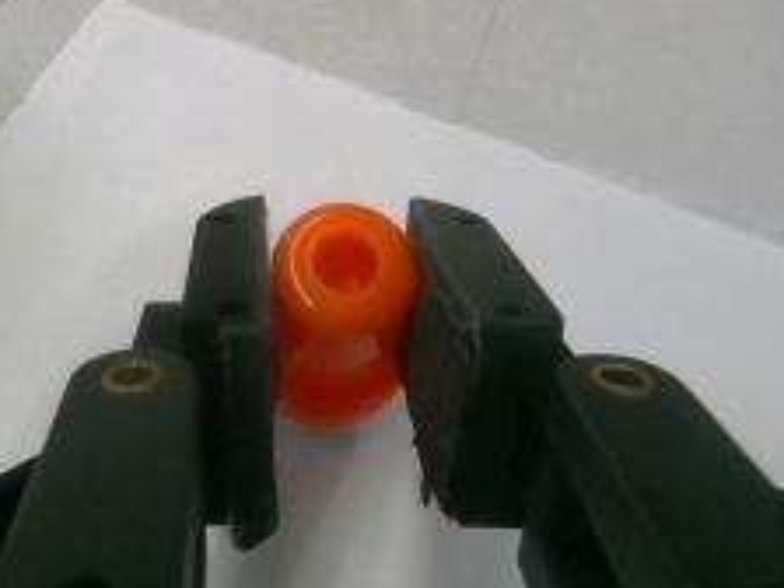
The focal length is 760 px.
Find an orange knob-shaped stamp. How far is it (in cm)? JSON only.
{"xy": [344, 316], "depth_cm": 10.0}
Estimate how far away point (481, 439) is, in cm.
8.5
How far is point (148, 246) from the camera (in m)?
0.13
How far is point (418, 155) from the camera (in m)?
0.14
